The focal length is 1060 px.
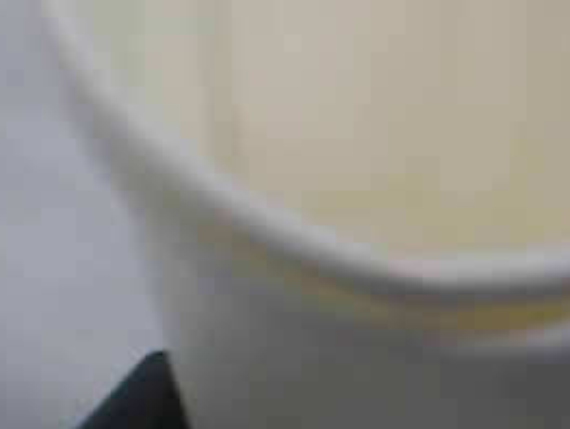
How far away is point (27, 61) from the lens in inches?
12.20

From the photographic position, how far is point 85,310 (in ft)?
0.83

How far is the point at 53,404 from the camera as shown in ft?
0.78

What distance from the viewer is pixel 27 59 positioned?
31.0 cm

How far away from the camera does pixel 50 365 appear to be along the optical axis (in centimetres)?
24.4

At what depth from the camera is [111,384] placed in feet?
0.79

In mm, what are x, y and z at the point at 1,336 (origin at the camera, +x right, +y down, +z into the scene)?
(-63, 27, 249)

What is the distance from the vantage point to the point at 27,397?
0.24 m

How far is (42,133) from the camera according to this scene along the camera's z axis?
291 millimetres

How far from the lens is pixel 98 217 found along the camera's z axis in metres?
0.27
